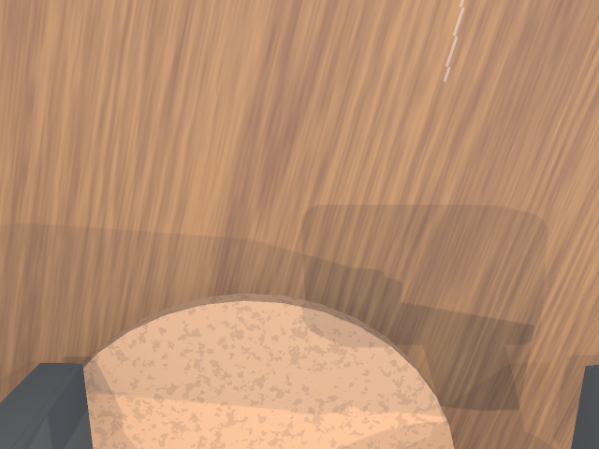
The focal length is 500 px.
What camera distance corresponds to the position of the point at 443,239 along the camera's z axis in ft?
0.367

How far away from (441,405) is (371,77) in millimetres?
81

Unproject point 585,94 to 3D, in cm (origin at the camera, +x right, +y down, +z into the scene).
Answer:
(5.8, -2.7, 10.5)

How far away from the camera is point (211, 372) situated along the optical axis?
113 millimetres

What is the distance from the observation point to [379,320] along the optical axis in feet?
0.383

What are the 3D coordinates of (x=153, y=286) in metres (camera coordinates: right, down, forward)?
(-0.033, 0.014, 0.110)

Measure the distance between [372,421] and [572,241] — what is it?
0.062 m

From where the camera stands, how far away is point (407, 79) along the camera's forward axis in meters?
0.101

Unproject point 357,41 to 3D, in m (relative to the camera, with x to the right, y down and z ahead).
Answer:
(0.011, -0.036, 0.099)

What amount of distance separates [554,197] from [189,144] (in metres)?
0.079

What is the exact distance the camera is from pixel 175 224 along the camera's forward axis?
10.7cm

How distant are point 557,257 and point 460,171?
31 millimetres

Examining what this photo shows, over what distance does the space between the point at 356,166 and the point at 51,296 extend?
74mm

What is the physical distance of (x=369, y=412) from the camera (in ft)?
0.390

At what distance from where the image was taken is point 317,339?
11.2 centimetres

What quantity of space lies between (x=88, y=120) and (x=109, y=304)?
41 mm

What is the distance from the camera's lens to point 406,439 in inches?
4.80

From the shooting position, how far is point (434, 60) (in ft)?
0.330
